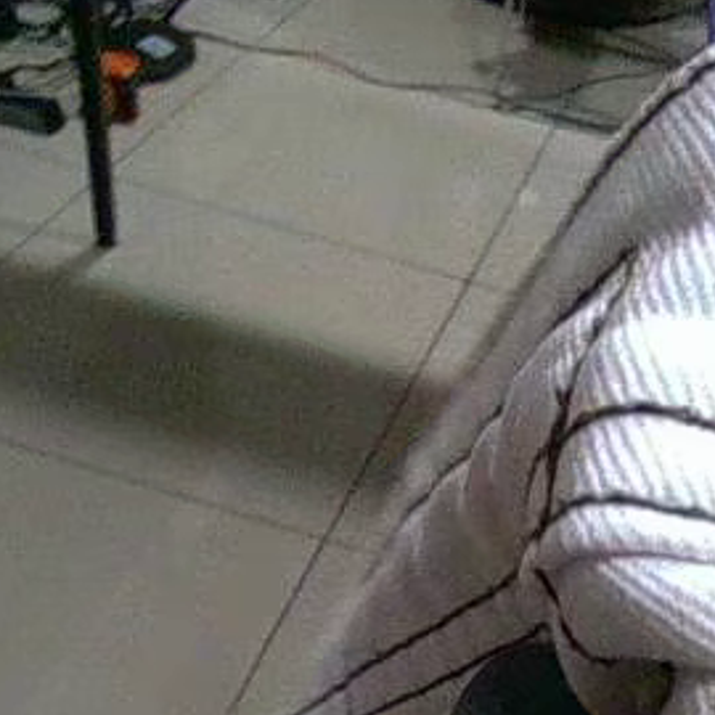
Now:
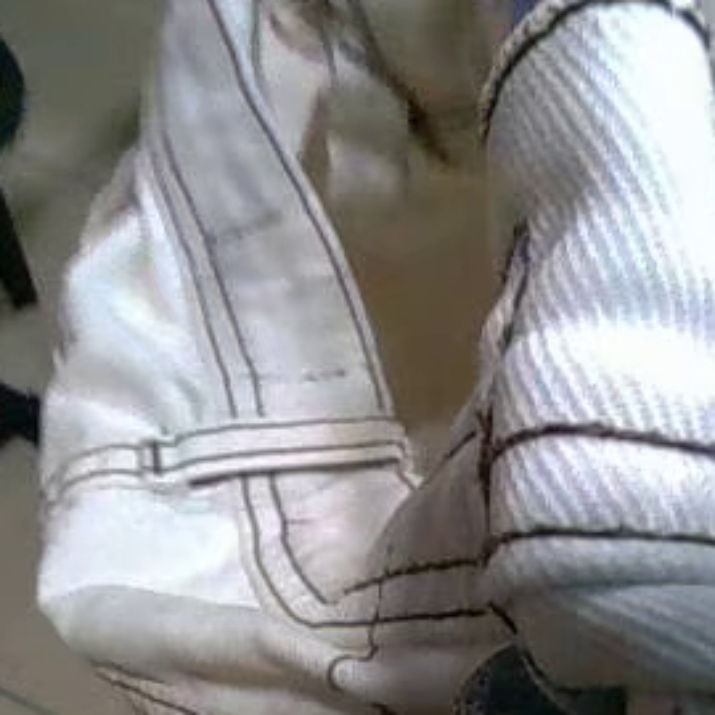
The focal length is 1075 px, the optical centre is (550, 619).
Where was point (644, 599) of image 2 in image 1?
moved
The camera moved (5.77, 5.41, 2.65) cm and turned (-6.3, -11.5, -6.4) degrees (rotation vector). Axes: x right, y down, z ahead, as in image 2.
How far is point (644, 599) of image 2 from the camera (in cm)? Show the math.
Same point in image 1: it moved, so can't triangulate
Estimated depth ≈ 5.9 cm
